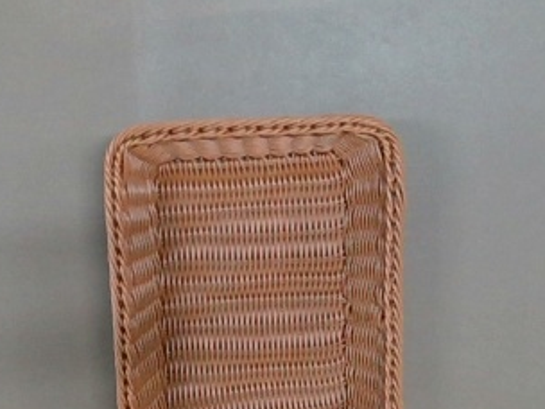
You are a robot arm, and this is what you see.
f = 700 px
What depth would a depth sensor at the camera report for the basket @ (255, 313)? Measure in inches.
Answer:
25.3 inches.
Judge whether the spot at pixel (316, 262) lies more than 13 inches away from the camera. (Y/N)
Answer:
Y.
